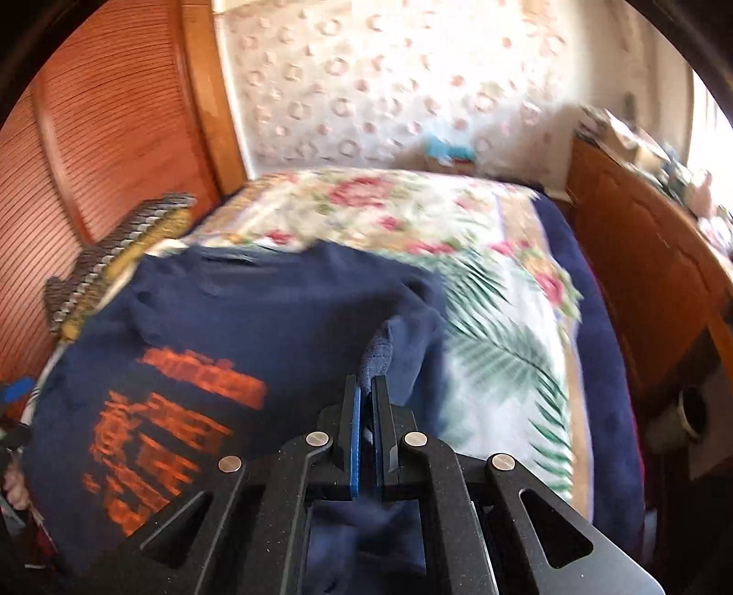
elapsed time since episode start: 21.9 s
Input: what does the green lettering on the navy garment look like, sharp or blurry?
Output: Blurry, but the lettering is orange, not green.
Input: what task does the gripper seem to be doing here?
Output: It seems to be handling a navy garment on a bed, possibly to fold it.
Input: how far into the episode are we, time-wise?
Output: We are 21.9 s into the episode.
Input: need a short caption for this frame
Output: Gripper holding dark cloth over a floral bed
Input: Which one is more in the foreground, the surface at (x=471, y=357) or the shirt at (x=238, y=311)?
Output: The surface at (x=471, y=357).
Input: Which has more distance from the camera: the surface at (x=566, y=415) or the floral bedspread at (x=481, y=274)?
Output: The floral bedspread at (x=481, y=274).
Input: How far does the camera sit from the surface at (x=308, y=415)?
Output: 6.7 inches.
